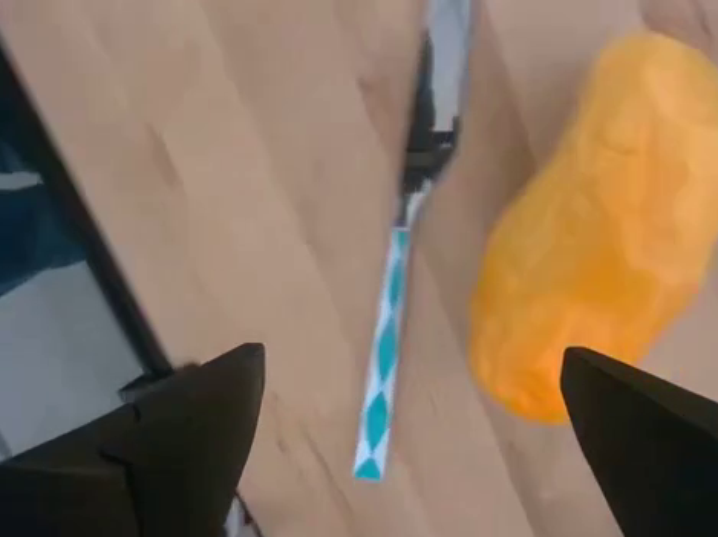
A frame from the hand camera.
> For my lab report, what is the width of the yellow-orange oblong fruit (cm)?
5.5
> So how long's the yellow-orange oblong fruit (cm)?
10.9
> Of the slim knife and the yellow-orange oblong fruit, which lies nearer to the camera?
yellow-orange oblong fruit
